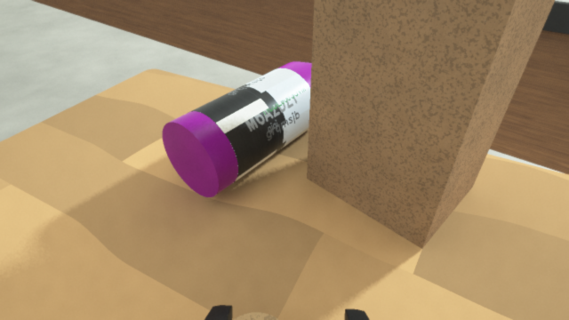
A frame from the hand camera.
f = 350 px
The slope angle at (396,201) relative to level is 90 degrees.
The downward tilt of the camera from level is 38 degrees.
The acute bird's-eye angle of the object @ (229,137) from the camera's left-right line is 50 degrees.
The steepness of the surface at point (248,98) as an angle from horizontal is 13 degrees.
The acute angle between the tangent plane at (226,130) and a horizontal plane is 39 degrees.
